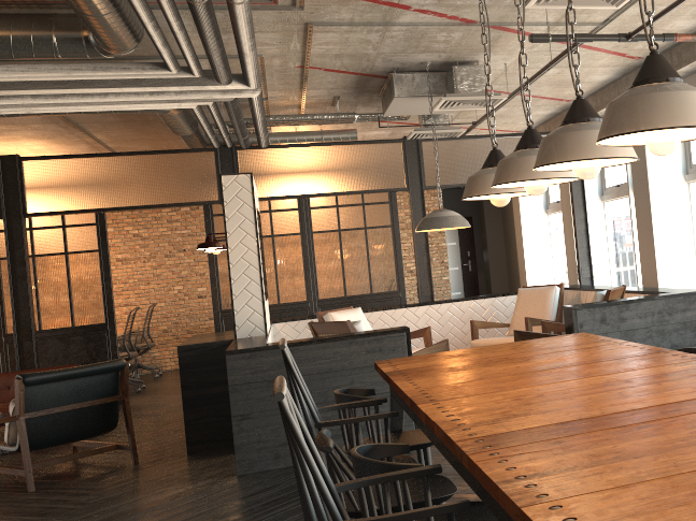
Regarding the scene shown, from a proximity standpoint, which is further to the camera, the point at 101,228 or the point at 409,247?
the point at 409,247

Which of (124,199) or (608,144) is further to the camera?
(124,199)

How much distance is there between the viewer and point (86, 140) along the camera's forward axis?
39.9 ft

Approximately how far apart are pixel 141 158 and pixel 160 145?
7.71 feet

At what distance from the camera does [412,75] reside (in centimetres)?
879

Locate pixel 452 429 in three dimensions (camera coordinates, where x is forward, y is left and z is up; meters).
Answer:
(2.67, -0.30, -0.49)

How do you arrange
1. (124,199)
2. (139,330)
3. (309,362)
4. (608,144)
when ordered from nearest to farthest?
(608,144), (309,362), (124,199), (139,330)

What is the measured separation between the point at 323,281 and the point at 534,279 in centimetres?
417

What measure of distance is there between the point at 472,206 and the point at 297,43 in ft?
36.3

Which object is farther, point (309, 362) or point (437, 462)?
point (309, 362)

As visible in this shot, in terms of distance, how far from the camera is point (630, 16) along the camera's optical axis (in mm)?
6899

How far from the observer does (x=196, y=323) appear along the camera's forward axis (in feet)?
50.5

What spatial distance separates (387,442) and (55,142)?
9447 mm

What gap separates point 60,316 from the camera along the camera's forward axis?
457 inches

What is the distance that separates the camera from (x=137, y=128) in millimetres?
11452

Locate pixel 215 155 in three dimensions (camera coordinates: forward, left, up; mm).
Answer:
(10653, 1336, 1144)

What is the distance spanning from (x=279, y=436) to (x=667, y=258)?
14.8ft

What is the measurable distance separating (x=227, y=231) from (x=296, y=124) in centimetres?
291

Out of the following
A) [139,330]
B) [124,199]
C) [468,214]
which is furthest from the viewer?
[468,214]

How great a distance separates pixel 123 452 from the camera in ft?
26.8

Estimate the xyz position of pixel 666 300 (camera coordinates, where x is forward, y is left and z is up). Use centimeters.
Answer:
(666, -240, -33)

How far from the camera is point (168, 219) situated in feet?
50.5

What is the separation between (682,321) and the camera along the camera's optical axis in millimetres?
6670
